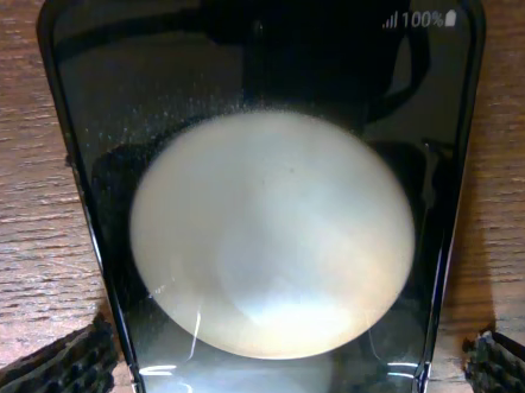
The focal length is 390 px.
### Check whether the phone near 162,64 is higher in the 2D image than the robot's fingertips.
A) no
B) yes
B

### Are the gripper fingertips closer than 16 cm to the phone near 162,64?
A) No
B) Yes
B

